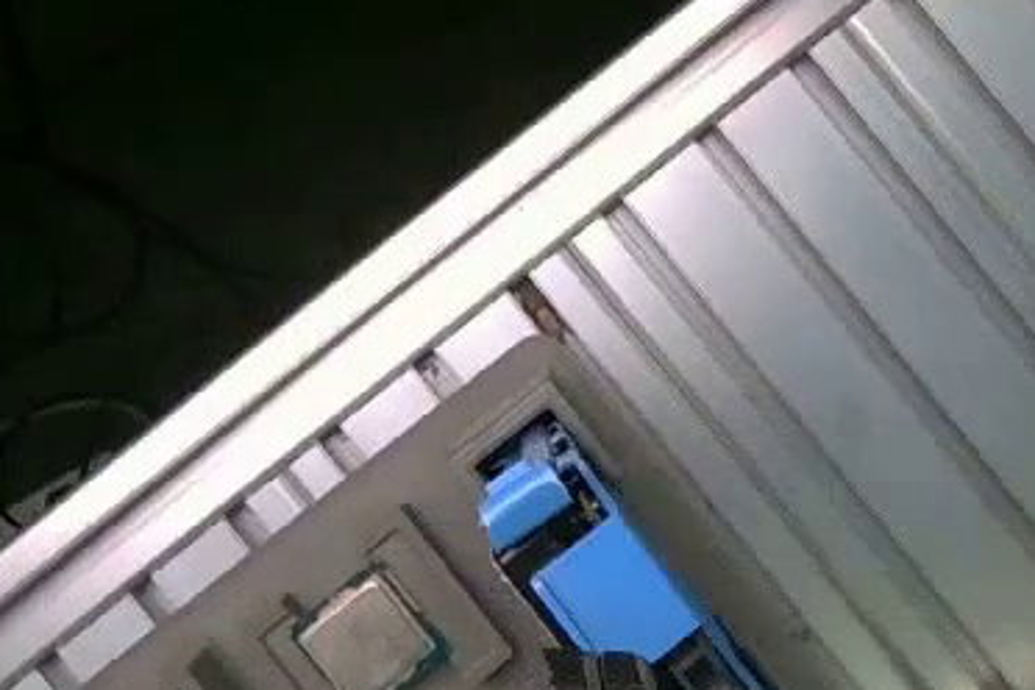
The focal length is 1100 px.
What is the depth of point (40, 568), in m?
0.360
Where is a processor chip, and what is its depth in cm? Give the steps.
Pixel: (371, 646)
Edge pixels: (331, 598), (404, 685)
Size in pixels = √((404 − 331)² + (685 − 598)²) = 114 px
Actual size ≈ 3.5 cm
Depth = focal length × actual size ÷ size in pixels = 1100 × 3.5 ÷ 114 = 33.8 cm
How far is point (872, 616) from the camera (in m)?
0.363
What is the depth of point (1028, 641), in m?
0.361
